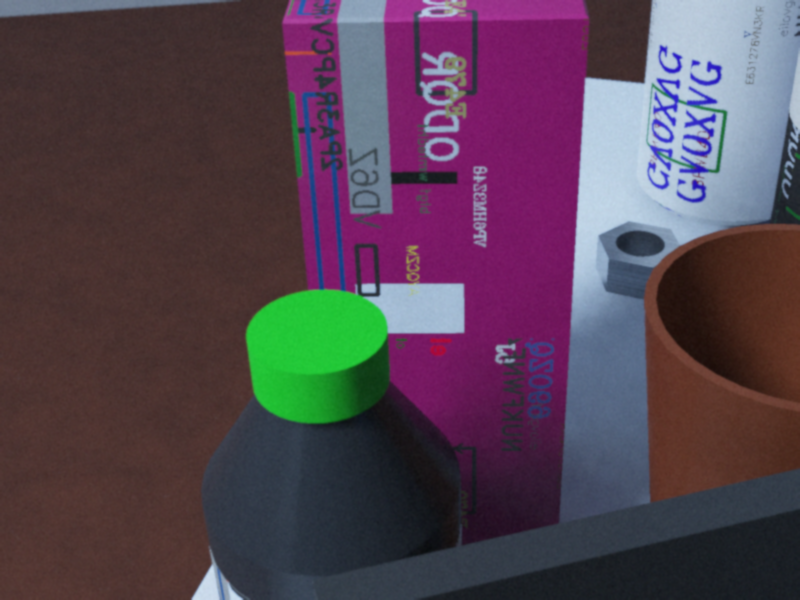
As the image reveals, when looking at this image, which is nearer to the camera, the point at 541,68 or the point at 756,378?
the point at 541,68

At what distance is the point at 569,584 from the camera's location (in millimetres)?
224

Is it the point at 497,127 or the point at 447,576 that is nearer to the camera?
the point at 447,576

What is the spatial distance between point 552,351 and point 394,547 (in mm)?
85

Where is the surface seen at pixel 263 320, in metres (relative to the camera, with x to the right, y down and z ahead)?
(-0.029, 0.004, 0.253)

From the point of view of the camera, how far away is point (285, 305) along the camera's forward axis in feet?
0.84

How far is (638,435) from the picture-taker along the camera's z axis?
0.43 metres

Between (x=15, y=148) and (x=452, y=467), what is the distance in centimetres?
213.3

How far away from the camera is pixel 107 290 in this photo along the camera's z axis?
6.030 feet

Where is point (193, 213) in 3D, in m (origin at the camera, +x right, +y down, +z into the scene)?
(-0.354, -0.148, 2.021)

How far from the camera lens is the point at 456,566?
0.724ft

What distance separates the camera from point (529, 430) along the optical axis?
1.089ft

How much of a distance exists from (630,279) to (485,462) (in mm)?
177

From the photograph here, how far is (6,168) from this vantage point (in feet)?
7.15

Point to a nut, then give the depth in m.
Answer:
[622, 253], 0.493 m

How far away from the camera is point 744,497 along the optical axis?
0.763 ft

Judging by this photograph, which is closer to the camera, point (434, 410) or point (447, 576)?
point (447, 576)
